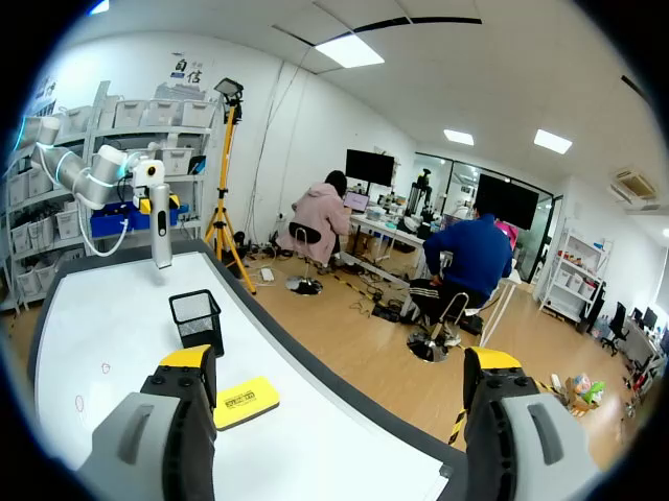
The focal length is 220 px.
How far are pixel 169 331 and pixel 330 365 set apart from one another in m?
1.156

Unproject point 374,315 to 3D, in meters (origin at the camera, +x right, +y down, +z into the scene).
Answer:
(0.314, 0.544, 1.923)

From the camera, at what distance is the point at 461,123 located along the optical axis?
2988 millimetres

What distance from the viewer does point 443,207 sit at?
5.183m

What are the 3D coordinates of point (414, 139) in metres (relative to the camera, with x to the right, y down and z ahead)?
(1.960, -3.061, 4.994)

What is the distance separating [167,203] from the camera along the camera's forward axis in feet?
1.153

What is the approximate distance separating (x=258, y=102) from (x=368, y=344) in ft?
9.499

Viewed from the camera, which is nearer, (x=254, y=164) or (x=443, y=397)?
(x=443, y=397)

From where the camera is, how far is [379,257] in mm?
3487

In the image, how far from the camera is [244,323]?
41.6 centimetres

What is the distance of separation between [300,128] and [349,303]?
7.973 ft

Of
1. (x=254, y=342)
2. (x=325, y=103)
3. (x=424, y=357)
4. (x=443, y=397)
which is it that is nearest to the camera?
(x=254, y=342)

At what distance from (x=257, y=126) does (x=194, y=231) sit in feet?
4.819

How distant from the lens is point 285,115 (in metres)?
2.464

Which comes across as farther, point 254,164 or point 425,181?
point 425,181

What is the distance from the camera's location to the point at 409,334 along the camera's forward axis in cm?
172.6

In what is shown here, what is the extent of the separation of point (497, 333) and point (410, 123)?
4217mm

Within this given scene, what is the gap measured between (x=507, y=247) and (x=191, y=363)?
152.2 cm

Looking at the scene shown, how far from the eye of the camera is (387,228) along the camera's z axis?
1901mm

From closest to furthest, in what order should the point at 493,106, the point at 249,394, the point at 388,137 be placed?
the point at 249,394
the point at 493,106
the point at 388,137

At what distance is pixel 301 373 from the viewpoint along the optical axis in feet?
1.088

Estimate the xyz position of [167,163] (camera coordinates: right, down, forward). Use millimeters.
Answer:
(-1395, -748, 1263)
